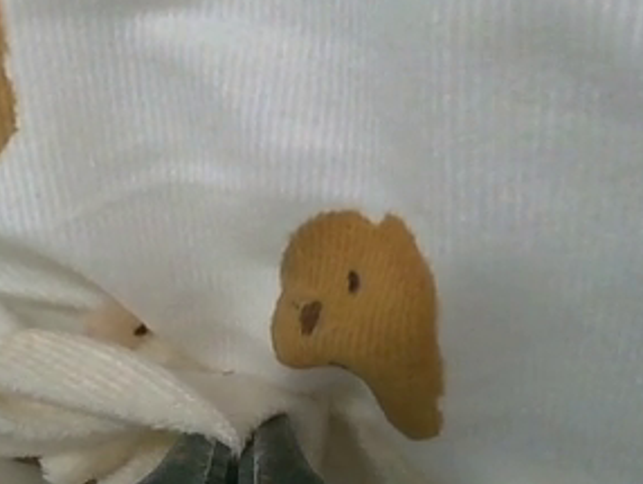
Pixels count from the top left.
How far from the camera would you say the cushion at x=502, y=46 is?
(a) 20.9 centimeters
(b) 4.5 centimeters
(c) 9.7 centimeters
c
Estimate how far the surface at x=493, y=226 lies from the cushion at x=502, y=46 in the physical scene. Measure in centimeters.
2.1 centimeters.
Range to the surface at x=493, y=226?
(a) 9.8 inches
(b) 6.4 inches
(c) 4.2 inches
c
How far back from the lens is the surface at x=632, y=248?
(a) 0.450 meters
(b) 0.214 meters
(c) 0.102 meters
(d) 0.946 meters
c
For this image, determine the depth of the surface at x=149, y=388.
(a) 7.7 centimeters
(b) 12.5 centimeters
b
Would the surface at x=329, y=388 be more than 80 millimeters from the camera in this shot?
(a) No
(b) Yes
b
